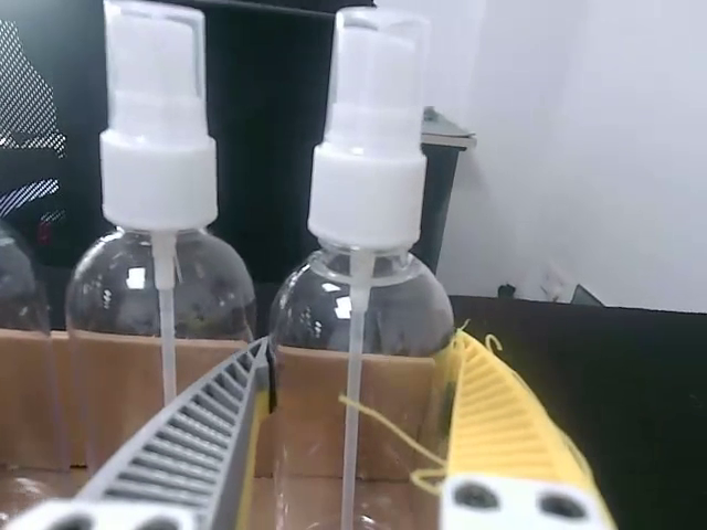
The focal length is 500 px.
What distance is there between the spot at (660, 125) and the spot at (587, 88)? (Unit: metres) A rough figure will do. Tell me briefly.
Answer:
Just about 0.23 metres.
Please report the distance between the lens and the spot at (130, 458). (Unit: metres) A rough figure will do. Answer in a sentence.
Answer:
That's 0.08 metres.
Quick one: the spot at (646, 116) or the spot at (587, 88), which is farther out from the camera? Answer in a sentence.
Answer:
The spot at (587, 88) is further.
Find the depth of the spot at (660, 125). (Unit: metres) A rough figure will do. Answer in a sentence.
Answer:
It's roughly 0.92 metres from the lens.
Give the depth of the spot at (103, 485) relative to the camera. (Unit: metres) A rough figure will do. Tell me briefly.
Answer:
Depth: 0.08 metres.
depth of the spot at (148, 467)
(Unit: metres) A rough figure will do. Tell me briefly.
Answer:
0.08 metres from the camera.
